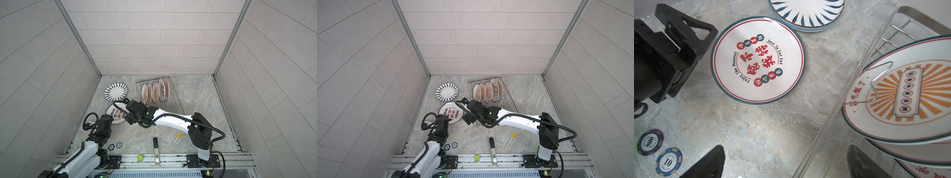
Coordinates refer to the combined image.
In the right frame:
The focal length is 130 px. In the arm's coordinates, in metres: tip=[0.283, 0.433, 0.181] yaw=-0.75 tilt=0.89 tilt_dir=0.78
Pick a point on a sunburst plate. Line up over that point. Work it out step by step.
Sunburst plate: pixel (921, 91)
Spot straight below the gripper: (776, 145)
Error right in the image ≈ 0.185 m
Error up in the image ≈ 0.062 m
Image right, in the arm's axes = (cos(yaw), sin(yaw)) = (cos(-0.75), sin(-0.75)) = (0.732, -0.682)
Image up, in the arm's axes = (-sin(yaw), cos(yaw)) = (0.682, 0.732)
Move = error right * image right + error up * image up = 0.185 * (0.732, -0.682) + 0.062 * (0.682, 0.732) = (0.178, -0.081) m
Goal = tip + move = (0.283, 0.433) + (0.178, -0.081) = (0.461, 0.352) m
Length of the move = sqrt(0.178^2 + (-0.081)^2) = 0.196 m
Lined up already (within 0.02 m)? 0.196 >= 0.02, so no
